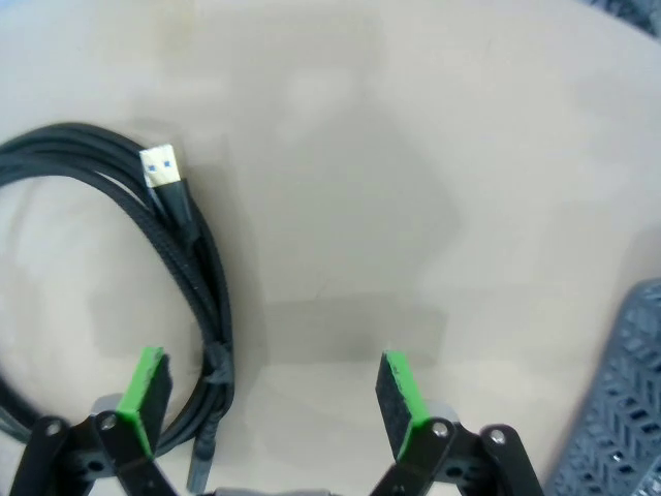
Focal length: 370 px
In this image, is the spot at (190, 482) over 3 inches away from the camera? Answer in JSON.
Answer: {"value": true}
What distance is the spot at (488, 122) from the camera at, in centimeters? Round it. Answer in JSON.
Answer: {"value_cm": 13}
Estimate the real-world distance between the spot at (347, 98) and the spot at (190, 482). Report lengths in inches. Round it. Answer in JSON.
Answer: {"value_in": 7}
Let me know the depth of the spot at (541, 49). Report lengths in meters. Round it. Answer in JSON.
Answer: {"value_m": 0.12}
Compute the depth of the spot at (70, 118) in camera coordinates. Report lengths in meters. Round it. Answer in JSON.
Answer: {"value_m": 0.11}
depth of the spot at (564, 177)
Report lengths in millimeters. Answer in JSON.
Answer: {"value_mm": 139}
